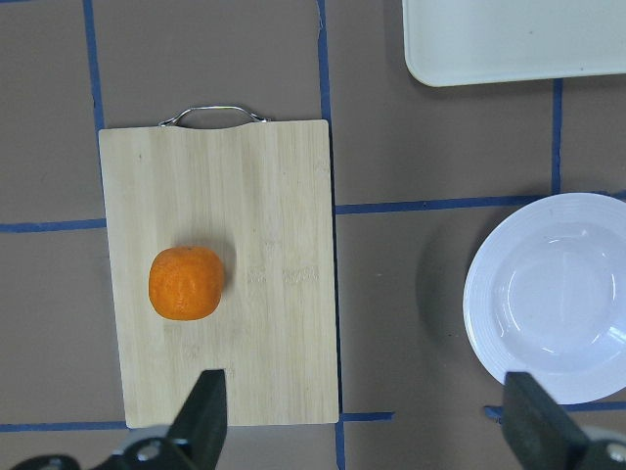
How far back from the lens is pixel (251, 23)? Approx. 468 mm.
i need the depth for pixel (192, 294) Approx. 434 mm.
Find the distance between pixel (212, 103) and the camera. Approx. 480 mm.
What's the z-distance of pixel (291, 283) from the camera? Approx. 494 mm.
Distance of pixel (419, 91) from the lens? Approx. 472 mm.
